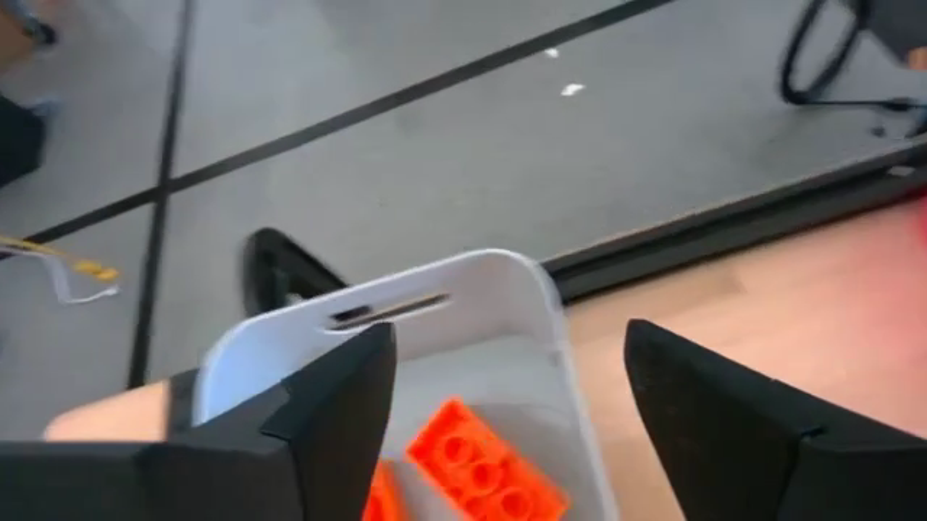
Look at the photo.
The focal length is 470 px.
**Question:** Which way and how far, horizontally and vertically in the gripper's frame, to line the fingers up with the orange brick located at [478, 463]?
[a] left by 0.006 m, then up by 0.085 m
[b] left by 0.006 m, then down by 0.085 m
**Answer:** b

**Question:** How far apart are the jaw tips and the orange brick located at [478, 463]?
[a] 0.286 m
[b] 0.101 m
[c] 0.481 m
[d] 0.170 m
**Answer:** b

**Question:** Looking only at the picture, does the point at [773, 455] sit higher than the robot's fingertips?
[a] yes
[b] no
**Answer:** b

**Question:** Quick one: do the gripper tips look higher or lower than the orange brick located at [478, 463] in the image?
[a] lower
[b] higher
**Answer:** b

